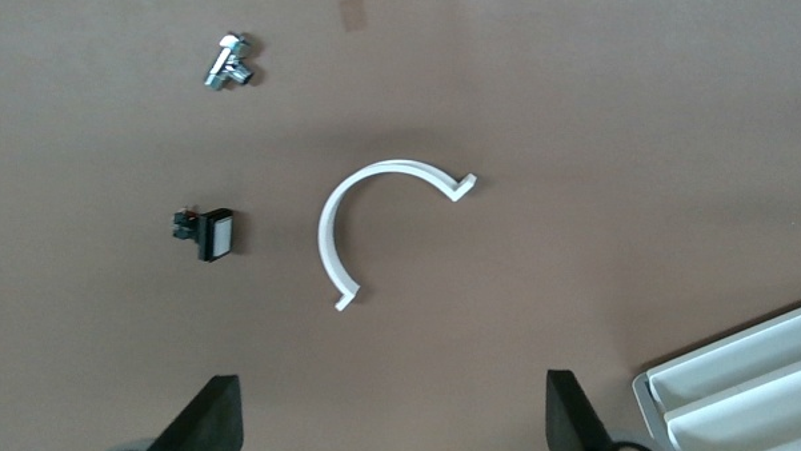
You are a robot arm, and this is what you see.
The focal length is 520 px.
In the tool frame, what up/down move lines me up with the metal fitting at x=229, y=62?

The up/down move of the end effector in its own frame that lines it up with the metal fitting at x=229, y=62 is 15.3 centimetres up.

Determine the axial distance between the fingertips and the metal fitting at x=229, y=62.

In the pointing direction, the distance still to close between the jaws and the metal fitting at x=229, y=62 is 34.5 centimetres.

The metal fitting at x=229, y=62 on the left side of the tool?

Yep

